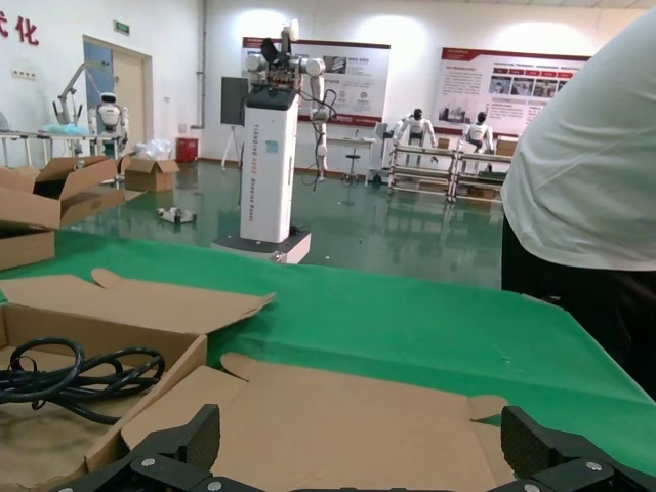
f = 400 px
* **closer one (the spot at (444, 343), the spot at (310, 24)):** The spot at (444, 343)
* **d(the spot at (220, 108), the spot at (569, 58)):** 5.69 m
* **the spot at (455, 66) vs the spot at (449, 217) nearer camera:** The spot at (449, 217)
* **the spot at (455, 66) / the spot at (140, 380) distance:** 6.96 m
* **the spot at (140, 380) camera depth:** 0.39 m
